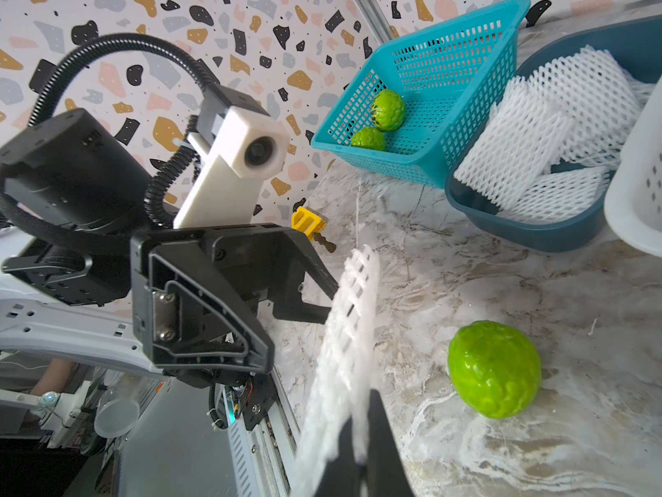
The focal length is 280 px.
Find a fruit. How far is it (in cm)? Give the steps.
Pixel: (494, 359)
Edges: (454, 385), (536, 350)
Span in the image = sqrt((536 - 454)^2 + (385 - 350)^2) = 89 px
True span ≈ 7.2 cm
Depth = focal length * true span / span in the image = 280 * 7.2 / 89 = 22.7 cm
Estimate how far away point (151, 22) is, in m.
0.537
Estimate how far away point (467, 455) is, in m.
0.257
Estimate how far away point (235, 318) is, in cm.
13.4
